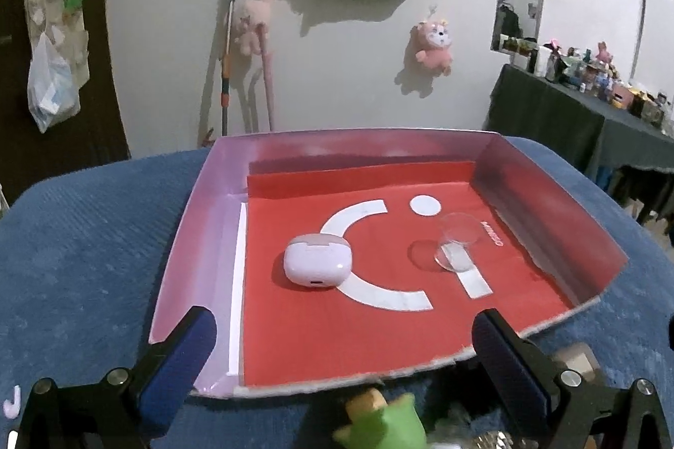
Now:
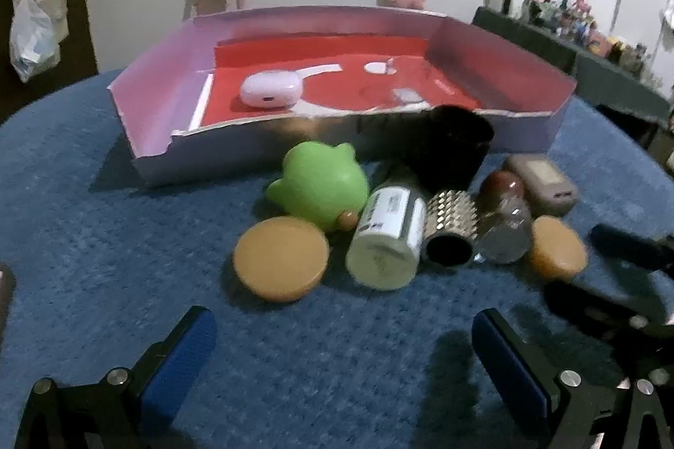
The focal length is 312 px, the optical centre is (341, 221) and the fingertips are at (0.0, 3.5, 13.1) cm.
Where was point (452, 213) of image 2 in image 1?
out of view
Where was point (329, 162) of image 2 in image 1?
[395, 427]
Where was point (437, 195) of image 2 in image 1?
[483, 438]
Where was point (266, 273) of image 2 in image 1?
out of view
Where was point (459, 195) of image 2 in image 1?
[499, 439]
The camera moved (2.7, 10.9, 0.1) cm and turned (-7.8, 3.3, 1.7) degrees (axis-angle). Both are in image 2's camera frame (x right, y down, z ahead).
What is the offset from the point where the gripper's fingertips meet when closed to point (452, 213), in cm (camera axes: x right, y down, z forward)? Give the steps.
In image 1: out of view, so can't triangulate
Depth ≈ 13.4 cm
Right of the camera ≈ 5.0 cm
Down from the camera ≈ -0.4 cm
Offset = (right, down, depth) - fingertips = (5.0, -0.4, 13.4) - (0.0, 3.5, 13.1) = (5.0, -3.9, 0.3) cm
Is that point where the fingertips would close? no
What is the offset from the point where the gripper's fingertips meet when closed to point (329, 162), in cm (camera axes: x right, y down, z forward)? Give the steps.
In image 1: (395, 427)
Lens distortion: too large to triangulate
Depth ≈ 13.7 cm
Right of the camera = (x - centre x) * depth / focal length = (329 - 341) * 13.7 / 312 = -0.5 cm
Down from the camera = (y - centre y) * depth / focal length = (162 - 221) * 13.7 / 312 = -2.6 cm
Offset = (right, down, depth) - fingertips = (-0.5, -2.6, 13.7) - (0.0, 3.5, 13.1) = (-0.5, -6.1, 0.6) cm
Is that point where the fingertips would close? no
